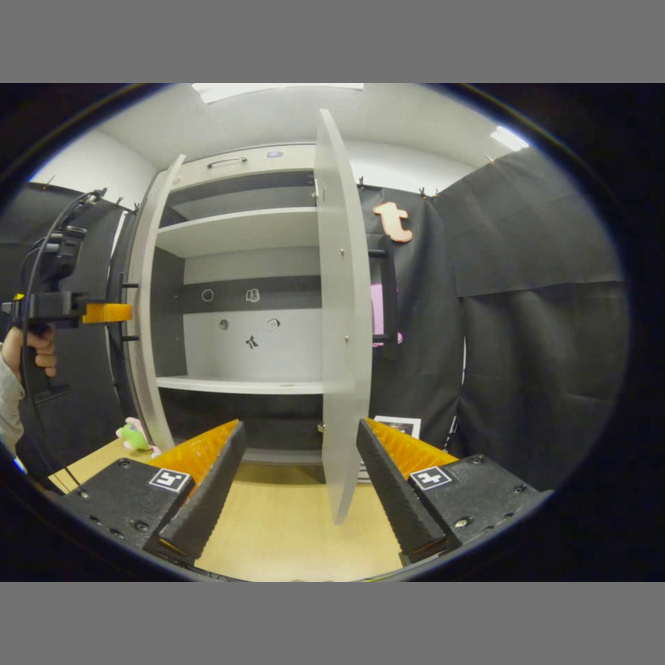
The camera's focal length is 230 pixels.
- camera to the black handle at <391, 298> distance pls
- ~24.1 cm
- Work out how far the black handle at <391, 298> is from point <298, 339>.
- ~49.1 cm
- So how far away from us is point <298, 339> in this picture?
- ~69.6 cm
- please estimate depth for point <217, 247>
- ~58.2 cm
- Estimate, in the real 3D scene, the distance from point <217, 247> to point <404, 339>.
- ~88.2 cm
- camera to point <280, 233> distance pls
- ~54.1 cm
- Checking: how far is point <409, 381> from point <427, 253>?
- ~73.8 cm
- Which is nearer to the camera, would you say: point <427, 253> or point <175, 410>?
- Point <175, 410>
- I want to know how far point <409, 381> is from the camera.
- ~103.6 cm
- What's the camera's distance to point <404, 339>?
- ~101.5 cm
